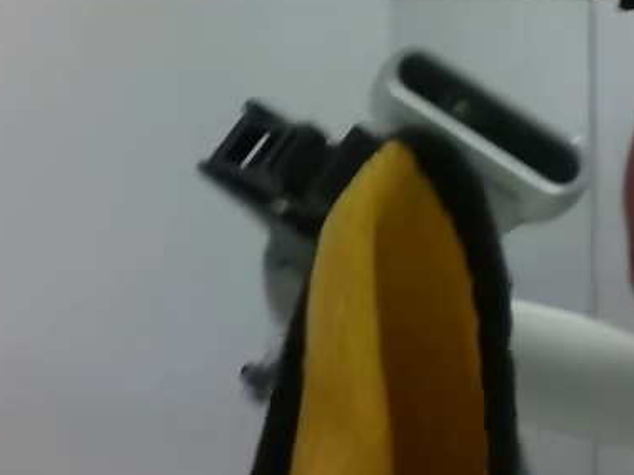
(1) How much distance lies between the spot at (616, 222) and the spot at (7, 442), point to point? [centimetres]
Solution: 100.5 cm.
(2) between the spot at (616, 222) and the spot at (57, 100) which is further from camera
Solution: The spot at (616, 222).
(3) Is the spot at (601, 182) nearer to the camera than the spot at (24, 322), or the other way round?
Solution: The spot at (24, 322).
